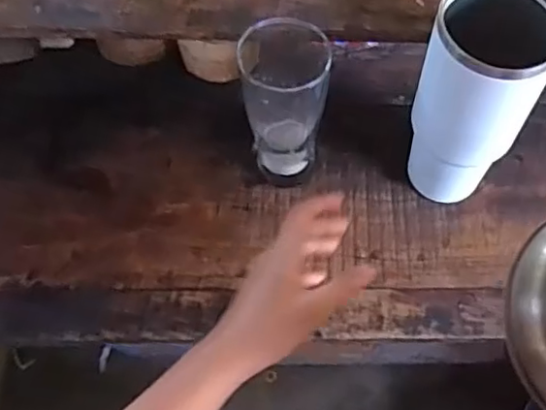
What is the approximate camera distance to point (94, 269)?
1.868 ft

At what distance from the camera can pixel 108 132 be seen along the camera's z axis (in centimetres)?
63.0

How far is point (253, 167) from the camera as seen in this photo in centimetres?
59.8

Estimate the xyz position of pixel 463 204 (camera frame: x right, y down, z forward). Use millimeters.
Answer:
(182, -1, 576)

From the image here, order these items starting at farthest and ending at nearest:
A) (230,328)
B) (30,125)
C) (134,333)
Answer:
(30,125) > (134,333) > (230,328)

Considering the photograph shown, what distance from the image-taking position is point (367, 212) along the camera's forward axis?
577 millimetres

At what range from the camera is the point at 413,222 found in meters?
0.572

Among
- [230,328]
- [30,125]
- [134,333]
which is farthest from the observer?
[30,125]

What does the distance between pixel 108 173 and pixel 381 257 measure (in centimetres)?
27.1

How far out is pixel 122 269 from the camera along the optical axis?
1.878ft

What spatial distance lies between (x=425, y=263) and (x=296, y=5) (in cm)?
25.3

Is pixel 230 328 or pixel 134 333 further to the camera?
pixel 134 333

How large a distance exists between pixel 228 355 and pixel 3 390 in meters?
1.068

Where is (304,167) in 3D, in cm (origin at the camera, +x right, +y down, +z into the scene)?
(3.1, -3.6, 57.7)

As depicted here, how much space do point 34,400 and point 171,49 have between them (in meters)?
0.962

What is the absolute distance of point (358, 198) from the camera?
583 millimetres

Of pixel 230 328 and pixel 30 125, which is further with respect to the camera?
pixel 30 125

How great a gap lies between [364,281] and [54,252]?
0.282 meters

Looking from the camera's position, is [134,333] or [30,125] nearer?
[134,333]

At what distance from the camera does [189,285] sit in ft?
1.810

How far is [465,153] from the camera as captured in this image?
48.6 centimetres

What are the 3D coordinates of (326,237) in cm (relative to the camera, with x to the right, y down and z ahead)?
(4.6, 2.6, 51.3)

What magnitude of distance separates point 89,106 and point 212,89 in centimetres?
12.6
